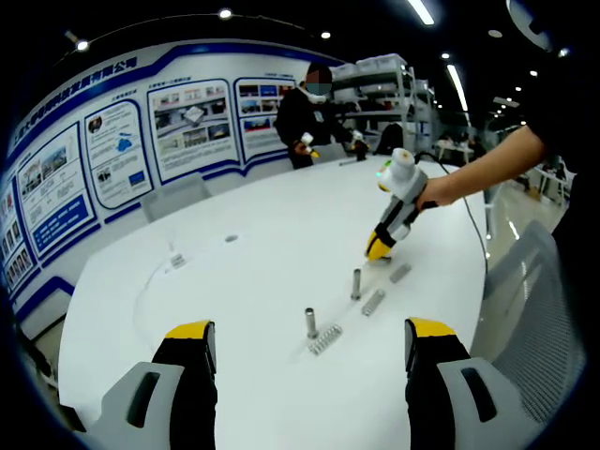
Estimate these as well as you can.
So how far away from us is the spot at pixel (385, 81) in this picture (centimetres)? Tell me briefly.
Seen from the camera, the spot at pixel (385, 81) lies at a depth of 198.9 cm.

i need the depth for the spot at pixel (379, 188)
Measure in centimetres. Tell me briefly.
The distance from the camera to the spot at pixel (379, 188) is 80.3 cm.

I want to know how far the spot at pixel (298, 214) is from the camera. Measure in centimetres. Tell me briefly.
Relative to the camera, the spot at pixel (298, 214) sits at a depth of 64.4 cm.

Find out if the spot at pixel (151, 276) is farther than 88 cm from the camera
No

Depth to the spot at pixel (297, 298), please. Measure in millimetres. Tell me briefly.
In camera coordinates, the spot at pixel (297, 298) has a depth of 326 mm.

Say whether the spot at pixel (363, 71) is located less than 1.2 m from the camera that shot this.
No

